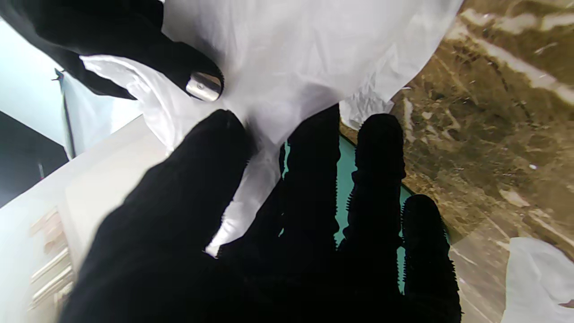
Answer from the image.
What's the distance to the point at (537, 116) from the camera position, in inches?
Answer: ~4.1 in
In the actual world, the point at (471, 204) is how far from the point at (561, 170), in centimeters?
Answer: ~7.4 cm
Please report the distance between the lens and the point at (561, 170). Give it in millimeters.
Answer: ~109 mm
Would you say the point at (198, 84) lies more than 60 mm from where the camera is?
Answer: Yes
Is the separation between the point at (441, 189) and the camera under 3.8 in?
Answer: No
